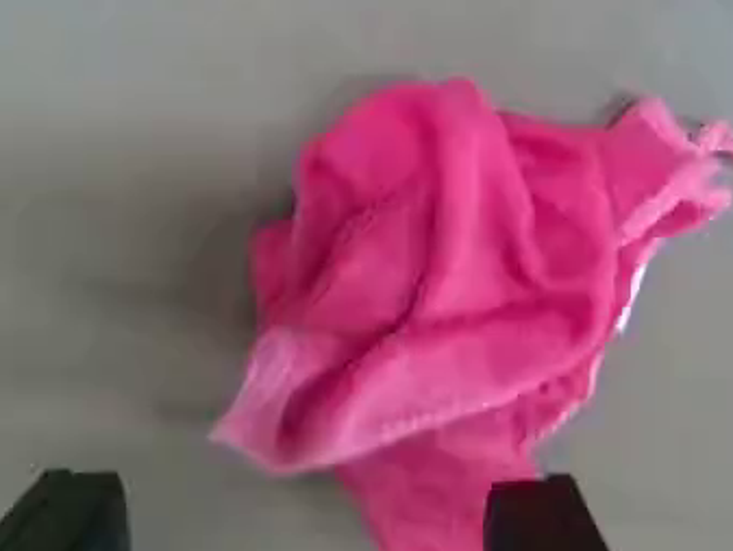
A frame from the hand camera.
[INFO] the rag at (473, 275) camera depth: 207 millimeters
[INFO] point (449, 46) distance to camera: 226 millimeters
[INFO] point (584, 382) z distance from camera: 256 millimeters
